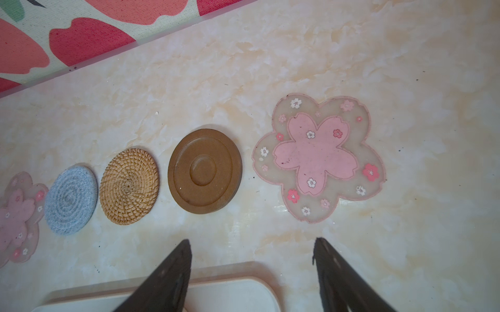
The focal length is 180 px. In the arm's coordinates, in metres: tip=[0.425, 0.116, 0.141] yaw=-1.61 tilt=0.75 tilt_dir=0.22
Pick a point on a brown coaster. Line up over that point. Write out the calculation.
Brown coaster: at (205, 168)
Where the gripper would land: (275, 224)
Gap right in the picture: about -0.094 m
Gap up in the picture: about 0.065 m
Picture right, in the arm's axes = (cos(yaw), sin(yaw)) = (cos(-1.61), sin(-1.61)) = (-0.039, -0.999)
Picture up, in the arm's axes = (-sin(yaw), cos(yaw)) = (0.999, -0.039)
Move = gap right * picture right + gap up * picture up = -0.094 * (-0.039, -0.999) + 0.065 * (0.999, -0.039) = (0.069, 0.091) m
Target = tip + move = (0.425, 0.116) + (0.069, 0.091) = (0.494, 0.207) m
Distance to move = sqrt(0.069^2 + 0.091^2) = 0.114 m
Lined up already (within 0.02 m)? 0.114 >= 0.02, so no
